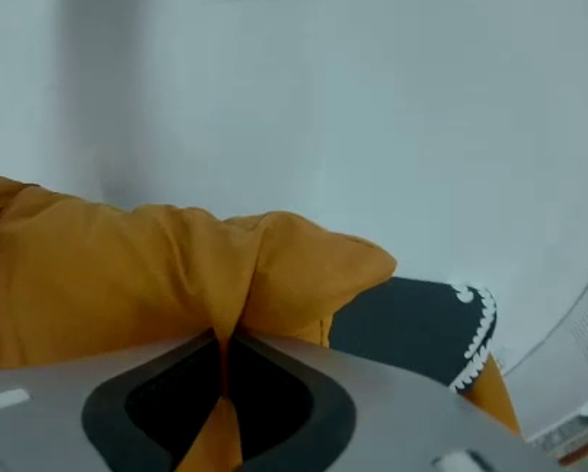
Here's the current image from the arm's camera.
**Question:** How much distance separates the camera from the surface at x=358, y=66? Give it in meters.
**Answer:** 0.217 m

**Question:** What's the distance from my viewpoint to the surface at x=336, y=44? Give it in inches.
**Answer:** 8.0 in

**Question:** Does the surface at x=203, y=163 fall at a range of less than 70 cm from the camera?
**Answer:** Yes

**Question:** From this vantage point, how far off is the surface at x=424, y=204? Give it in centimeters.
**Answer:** 30.8 cm

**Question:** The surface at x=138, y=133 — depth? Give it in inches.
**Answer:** 9.7 in

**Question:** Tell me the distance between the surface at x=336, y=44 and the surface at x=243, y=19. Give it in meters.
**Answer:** 0.110 m

